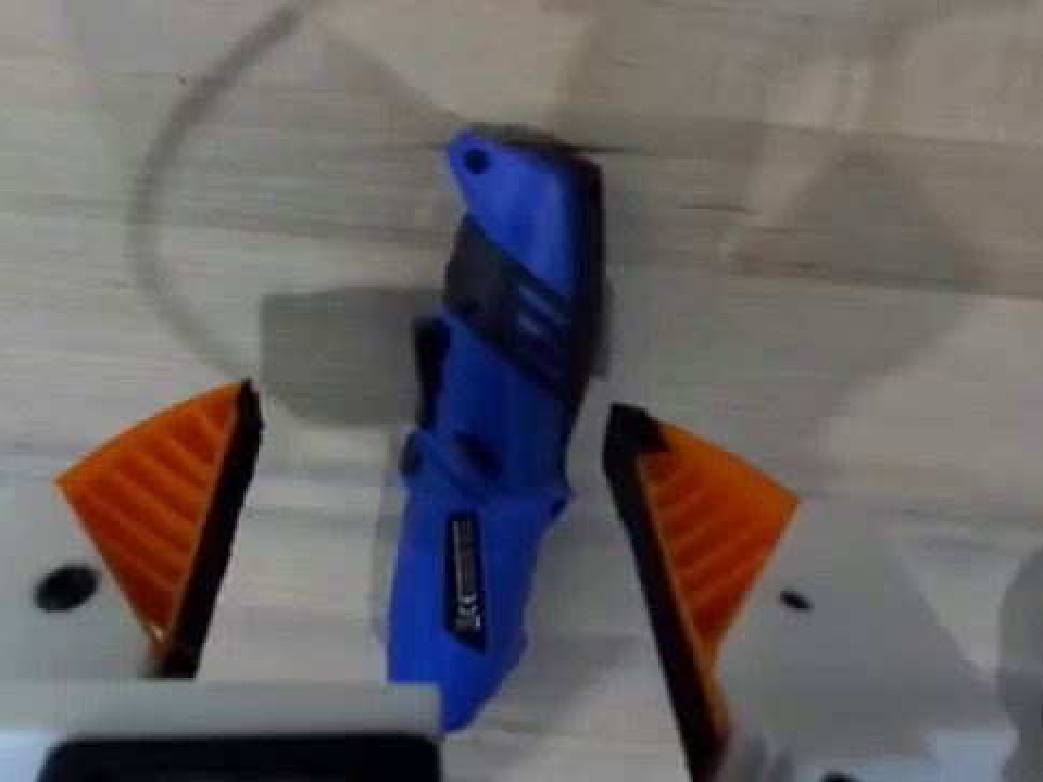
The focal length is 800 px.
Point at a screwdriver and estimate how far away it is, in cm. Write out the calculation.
Pixel: (494, 446)
Edges: (417, 419), (568, 444)
Span in the image = √((568 − 417)² + (444 − 419)²) = 153 px
Actual span ≈ 4.6 cm
Depth = focal length × actual span ÷ span in the image = 800 × 4.6 ÷ 153 = 24.1 cm
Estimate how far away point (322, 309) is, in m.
0.261
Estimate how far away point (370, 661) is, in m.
0.315
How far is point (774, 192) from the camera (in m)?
0.243
